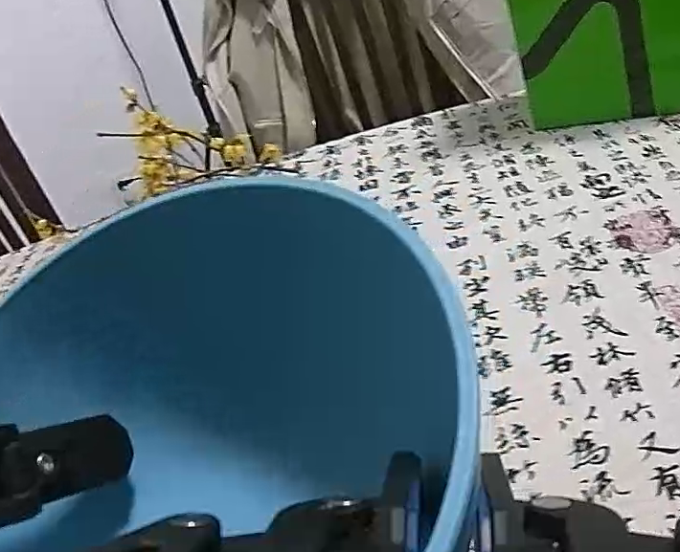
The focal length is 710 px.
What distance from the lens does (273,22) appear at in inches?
49.38

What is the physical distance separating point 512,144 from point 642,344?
0.30 meters

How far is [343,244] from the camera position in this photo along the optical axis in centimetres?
15.8

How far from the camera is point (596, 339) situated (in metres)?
0.39

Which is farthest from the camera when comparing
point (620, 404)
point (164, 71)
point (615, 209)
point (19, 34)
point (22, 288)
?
point (164, 71)

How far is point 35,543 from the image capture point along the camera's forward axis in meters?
0.17

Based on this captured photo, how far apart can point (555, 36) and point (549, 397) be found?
36.0 cm

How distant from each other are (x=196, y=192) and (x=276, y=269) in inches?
1.10

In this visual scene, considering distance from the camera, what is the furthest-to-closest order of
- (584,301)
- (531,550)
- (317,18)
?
(317,18), (584,301), (531,550)

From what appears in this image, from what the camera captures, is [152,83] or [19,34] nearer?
[19,34]

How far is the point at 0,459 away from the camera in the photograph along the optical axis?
13.3 centimetres

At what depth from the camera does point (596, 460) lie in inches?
12.52

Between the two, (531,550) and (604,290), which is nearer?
(531,550)

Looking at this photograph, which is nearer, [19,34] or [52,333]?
[52,333]

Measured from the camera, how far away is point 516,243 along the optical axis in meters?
0.49

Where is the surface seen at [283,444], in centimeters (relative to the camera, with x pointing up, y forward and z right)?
(-4.6, 19.1, -1.6)

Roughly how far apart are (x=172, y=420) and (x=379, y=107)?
125.3 cm

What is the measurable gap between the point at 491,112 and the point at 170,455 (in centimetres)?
58.7

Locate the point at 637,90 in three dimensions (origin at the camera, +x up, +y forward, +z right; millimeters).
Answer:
(170, 585, 262)

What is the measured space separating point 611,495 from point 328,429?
18.3 cm

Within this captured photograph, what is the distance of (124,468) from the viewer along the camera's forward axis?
0.17 metres

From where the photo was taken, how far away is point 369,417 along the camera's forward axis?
6.69 inches

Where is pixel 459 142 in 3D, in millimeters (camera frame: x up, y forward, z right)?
(128, 666, 112)
